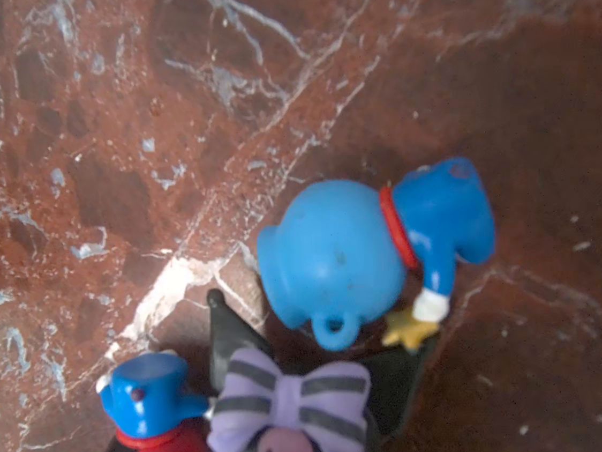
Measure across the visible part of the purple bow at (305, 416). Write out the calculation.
True span ≈ 2.9 cm
Edge pixels: (219, 396), (366, 430)
Span in the image = √((366 - 219)² + (430 - 396)²) = 151 px
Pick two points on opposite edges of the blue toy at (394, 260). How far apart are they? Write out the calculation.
True span ≈ 4.7 cm
Edge pixels: (262, 285), (494, 242)
Span in the image = √((494 - 262)² + (285 - 242)²) = 236 px
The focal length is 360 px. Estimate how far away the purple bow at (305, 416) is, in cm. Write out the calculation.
Depth = focal length · true span / span in the image = 360 · 2.9 / 151 = 6.9 cm
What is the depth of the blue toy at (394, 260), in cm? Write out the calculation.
Depth = focal length · true span / span in the image = 360 · 4.7 / 236 = 7.2 cm
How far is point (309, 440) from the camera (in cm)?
6.9
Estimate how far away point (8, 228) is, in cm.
13.2
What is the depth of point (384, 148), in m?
0.090
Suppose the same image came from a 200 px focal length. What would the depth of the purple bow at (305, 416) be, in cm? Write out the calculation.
Depth = focal length · true span / span in the image = 200 · 2.9 / 151 = 3.8 cm
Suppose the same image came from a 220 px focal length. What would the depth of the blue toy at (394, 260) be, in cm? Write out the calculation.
Depth = focal length · true span / span in the image = 220 · 4.7 / 236 = 4.4 cm
